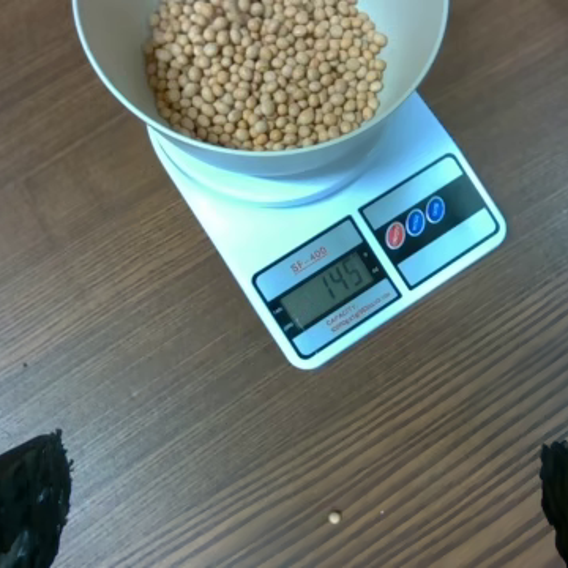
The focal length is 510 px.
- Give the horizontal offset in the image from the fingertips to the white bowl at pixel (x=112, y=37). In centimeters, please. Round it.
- The horizontal offset in the image from the tool tip to the white bowl at pixel (x=112, y=37) is 10 centimeters left.
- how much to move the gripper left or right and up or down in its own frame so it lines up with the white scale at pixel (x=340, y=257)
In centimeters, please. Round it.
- The alignment correction needed for the white scale at pixel (x=340, y=257) in gripper coordinates is 1 centimeter right and 4 centimeters down.
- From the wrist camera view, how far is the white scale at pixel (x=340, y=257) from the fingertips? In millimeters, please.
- From the fingertips, the distance to the white scale at pixel (x=340, y=257) comes to 202 millimeters.
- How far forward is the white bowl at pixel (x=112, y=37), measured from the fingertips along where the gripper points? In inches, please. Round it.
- Along where the gripper points, the separation between its tips and the white bowl at pixel (x=112, y=37) is 8 inches.
